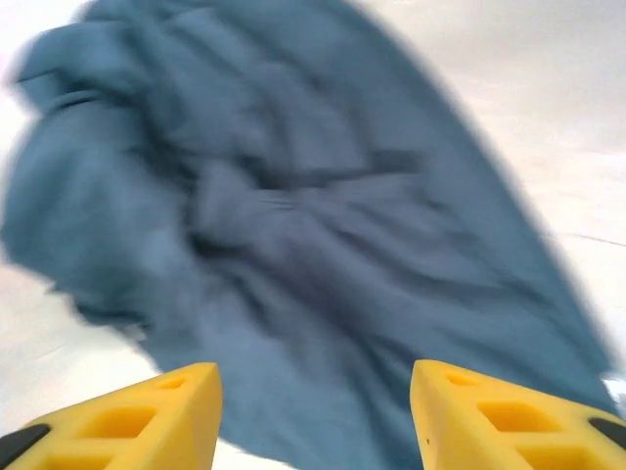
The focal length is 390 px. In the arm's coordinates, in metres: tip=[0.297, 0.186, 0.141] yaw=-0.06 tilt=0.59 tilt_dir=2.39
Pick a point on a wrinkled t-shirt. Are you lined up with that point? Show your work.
Wrinkled t-shirt: at (293, 225)
Where the gripper would land: (424, 279)
Offset right in the picture ≈ -0.080 m
Offset up in the picture ≈ 0.028 m
Picture right, in the arm's axes = (cos(yaw), sin(yaw)) = (cos(-0.06), sin(-0.06)) = (0.998, -0.060)
Picture up, in the arm's axes = (-sin(yaw), cos(yaw)) = (0.060, 0.998)
Move = offset right × picture right + offset up × picture up = -0.080 × (0.998, -0.060) + 0.028 × (0.060, 0.998) = (-0.078, 0.033) m
New position = tip + move = (0.297, 0.186) + (-0.078, 0.033) = (0.219, 0.219) m
Length of the move = √((-0.078)² + 0.033²) = 0.085 m
Lined up (within 0.02 m)? 0.085 ≥ 0.02, so no
